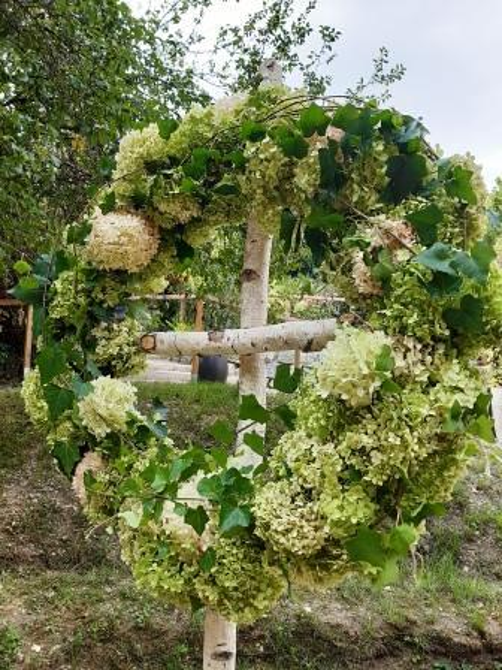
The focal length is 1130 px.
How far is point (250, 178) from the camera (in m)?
2.492
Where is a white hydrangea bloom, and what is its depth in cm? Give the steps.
Location: (351, 365)
Endpoints: (341, 397), (365, 331)
Size in pixels = √((365 − 341)² + (397 − 331)²) = 70 px
Actual size ≈ 12.4 cm
Distance from the camera = focal length × actual size / size in pixels = 1130 × 12.4 / 70 = 200.2 cm
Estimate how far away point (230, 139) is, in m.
2.564
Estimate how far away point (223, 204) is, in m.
2.626
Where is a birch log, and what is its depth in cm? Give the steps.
Location: (244, 340)
Endpoints: (142, 346), (335, 334)
Size in pixels = √((335 − 142)² + (346 − 334)²) = 193 px
Actual size ≈ 45.1 cm
Distance from the camera = focal length × actual size / size in pixels = 1130 × 45.1 / 193 = 264.1 cm
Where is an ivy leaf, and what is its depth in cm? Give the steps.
Location: (405, 175)
Endpoints: (392, 201), (417, 154)
Size in pixels = √((417 − 392)² + (201 − 154)²) = 53 px
Actual size ≈ 10.5 cm
Distance from the camera = focal length × actual size / size in pixels = 1130 × 10.5 / 53 = 223.9 cm
